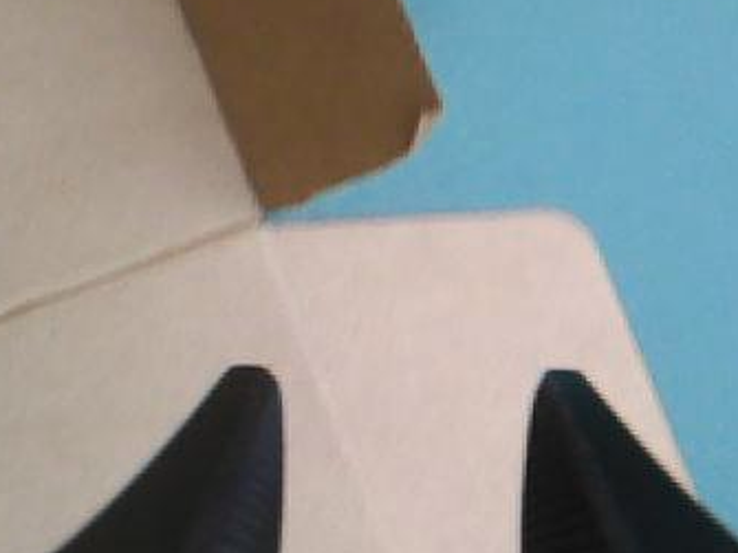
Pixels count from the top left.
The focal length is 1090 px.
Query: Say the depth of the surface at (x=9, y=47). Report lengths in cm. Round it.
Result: 27 cm
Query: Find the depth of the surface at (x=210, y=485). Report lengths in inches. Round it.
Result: 4 in
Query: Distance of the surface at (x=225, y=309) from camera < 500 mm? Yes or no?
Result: yes
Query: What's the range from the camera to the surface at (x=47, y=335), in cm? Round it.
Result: 28 cm
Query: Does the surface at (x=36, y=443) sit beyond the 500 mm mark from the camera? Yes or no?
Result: no
